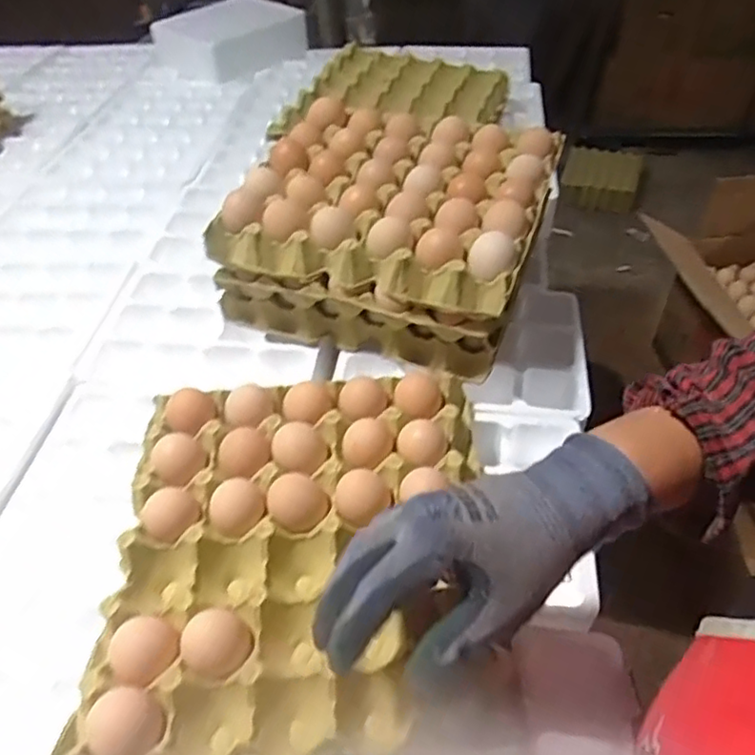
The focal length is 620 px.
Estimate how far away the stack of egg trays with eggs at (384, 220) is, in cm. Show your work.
Edge pixels: (222, 204), (525, 270)
Physical size: about 32.9 cm
Size in the image = sqrt((525 - 222)^2 + (270 - 204)^2) = 310 px
Depth = focal length * physical size / size in the image = 620 * 32.9 / 310 = 65.8 cm
